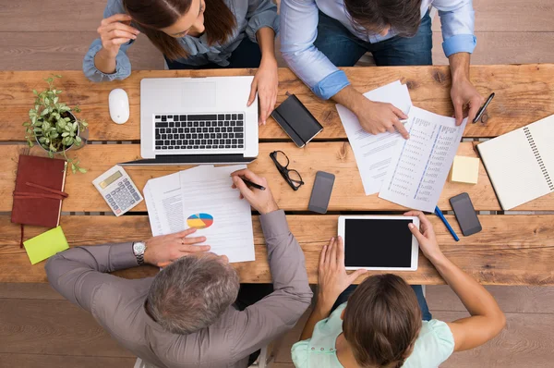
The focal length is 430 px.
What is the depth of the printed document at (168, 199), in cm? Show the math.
Edges: (161, 176), (171, 233)
Actual size parallel to the image plane ~ 19.7 cm
Size in pixels = sqrt((171 - 161)**2 + (233 - 176)**2) = 58 px
Distance from the camera = focal length * actual size / size in pixels = 430 * 19.7 / 58 = 146.1 cm
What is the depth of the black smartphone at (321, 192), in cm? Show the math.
Edges: (326, 172), (316, 213)
Actual size parallel to the image plane ~ 14.1 cm
Size in pixels = sqrt((326 - 316)**2 + (213 - 172)**2) = 42 px
Distance from the camera = focal length * actual size / size in pixels = 430 * 14.1 / 42 = 144.4 cm
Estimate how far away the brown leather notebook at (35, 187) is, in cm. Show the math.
Edges: (38, 156), (38, 226)
Actual size parallel to the image plane ~ 24.2 cm
Size in pixels = 226 - 156 = 70 px
Distance from the camera = focal length * actual size / size in pixels = 430 * 24.2 / 70 = 148.7 cm
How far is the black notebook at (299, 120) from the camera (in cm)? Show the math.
Edges: (281, 103), (312, 139)
Actual size parallel to the image plane ~ 16.3 cm
Size in pixels = sqrt((312 - 281)**2 + (139 - 103)**2) = 48 px
Distance from the camera = focal length * actual size / size in pixels = 430 * 16.3 / 48 = 146.0 cm
